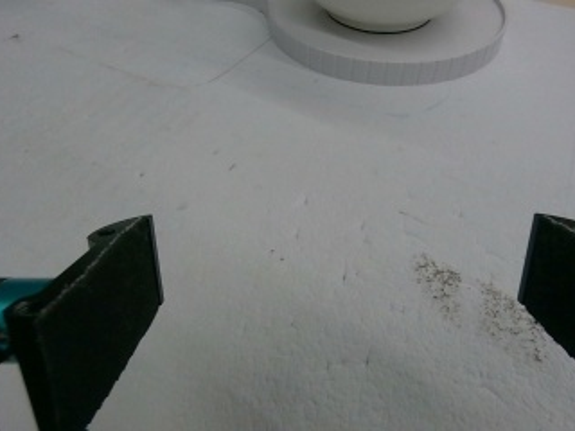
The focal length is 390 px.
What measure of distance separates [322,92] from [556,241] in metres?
0.175

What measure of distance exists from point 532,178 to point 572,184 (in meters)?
0.018

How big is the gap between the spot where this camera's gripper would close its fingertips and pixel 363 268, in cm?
5.0

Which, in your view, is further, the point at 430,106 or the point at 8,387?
the point at 430,106

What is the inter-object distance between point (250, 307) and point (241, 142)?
94 mm

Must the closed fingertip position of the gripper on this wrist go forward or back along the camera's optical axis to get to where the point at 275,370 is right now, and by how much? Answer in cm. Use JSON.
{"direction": "forward", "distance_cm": 2.0}

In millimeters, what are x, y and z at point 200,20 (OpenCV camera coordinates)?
(-66, -147, 295)

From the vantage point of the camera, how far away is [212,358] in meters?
0.135

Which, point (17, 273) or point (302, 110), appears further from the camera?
point (302, 110)

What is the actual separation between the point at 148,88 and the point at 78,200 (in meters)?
0.091

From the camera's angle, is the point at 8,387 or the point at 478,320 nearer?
the point at 8,387

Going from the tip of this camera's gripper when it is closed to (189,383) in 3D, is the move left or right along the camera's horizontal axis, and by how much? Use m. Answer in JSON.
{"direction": "left", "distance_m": 0.044}

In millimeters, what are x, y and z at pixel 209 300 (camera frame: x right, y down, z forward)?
(-30, 32, 149)

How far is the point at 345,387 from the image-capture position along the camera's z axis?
12.8 cm

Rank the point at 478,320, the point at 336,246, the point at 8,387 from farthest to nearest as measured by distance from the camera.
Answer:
the point at 336,246 → the point at 478,320 → the point at 8,387

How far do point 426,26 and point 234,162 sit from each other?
0.166m

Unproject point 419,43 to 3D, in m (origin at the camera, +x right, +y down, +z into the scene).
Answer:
(0.083, -0.107, 0.241)

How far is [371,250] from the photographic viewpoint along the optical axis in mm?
161

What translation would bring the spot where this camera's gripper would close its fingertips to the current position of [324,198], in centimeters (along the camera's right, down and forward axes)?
(0.5, -1.4, 6.8)

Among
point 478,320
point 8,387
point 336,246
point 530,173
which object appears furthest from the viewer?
point 530,173

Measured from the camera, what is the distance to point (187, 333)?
14.1 centimetres

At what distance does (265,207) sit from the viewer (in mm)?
177

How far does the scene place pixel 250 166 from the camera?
0.194 meters

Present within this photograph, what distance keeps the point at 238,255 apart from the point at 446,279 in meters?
0.084

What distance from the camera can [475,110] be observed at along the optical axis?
0.218m

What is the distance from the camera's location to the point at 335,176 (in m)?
0.188

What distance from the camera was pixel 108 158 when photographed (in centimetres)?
20.0
